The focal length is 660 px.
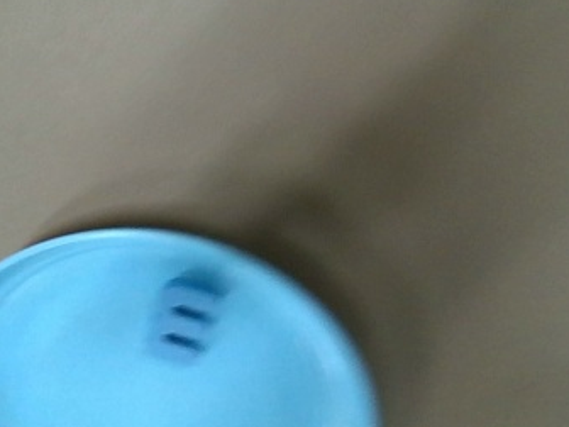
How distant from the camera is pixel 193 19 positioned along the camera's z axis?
24.2 centimetres

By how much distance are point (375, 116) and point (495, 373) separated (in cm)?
13.1

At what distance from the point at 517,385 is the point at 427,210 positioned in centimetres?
9.6

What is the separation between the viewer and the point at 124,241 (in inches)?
9.91

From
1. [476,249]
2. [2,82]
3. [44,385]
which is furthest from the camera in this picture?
[44,385]

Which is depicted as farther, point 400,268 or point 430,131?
point 400,268

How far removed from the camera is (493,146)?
10.28 inches

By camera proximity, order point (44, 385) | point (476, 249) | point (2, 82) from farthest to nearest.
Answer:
1. point (44, 385)
2. point (476, 249)
3. point (2, 82)

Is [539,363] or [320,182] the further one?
[539,363]

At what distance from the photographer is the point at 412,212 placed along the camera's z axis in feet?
0.889

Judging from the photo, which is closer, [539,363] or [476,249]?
[476,249]

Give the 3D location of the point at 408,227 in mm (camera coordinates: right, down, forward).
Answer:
(51, 6, 274)

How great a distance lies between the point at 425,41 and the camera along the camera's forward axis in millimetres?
246

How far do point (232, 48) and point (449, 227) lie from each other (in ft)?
0.374

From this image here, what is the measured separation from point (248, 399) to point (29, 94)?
162mm

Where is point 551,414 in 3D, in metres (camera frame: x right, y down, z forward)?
(0.122, 0.092, 0.308)

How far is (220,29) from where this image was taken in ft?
0.799

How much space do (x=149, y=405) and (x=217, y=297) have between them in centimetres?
6.8

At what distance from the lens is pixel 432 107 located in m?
0.255

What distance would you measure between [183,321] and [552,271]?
0.514 feet

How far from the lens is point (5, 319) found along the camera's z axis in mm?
281

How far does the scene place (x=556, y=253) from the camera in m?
0.278

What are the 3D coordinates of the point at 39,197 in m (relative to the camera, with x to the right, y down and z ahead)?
(-0.102, -0.007, 0.267)
